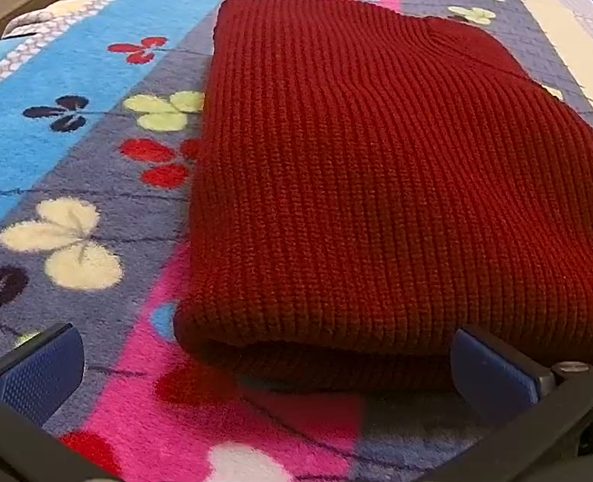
the surface at [384, 278] further than 0.38 m from cam
=> Nope
Estimate how far from the lens the surface at [548, 409] is.
=> 0.08 m
I'm wondering how far the surface at [548, 409] is from the surface at [342, 111].
=> 0.19 m
0.17 m — is the surface at [556, 224] closer than that to the camera?
=> Nope
